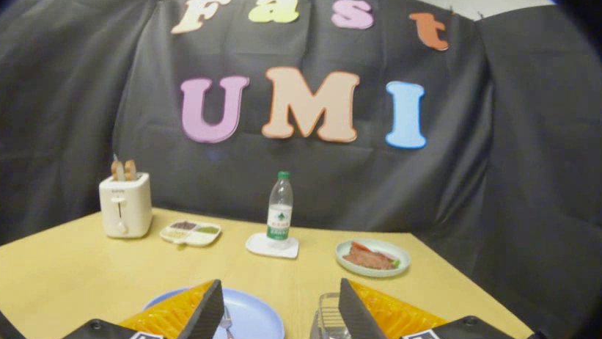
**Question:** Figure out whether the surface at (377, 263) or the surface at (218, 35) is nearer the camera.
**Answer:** surface at (377, 263)

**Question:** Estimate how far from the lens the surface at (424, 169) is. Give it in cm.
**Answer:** 79.9

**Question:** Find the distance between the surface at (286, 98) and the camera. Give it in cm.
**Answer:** 83.2

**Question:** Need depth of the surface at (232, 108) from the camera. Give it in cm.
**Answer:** 85.2

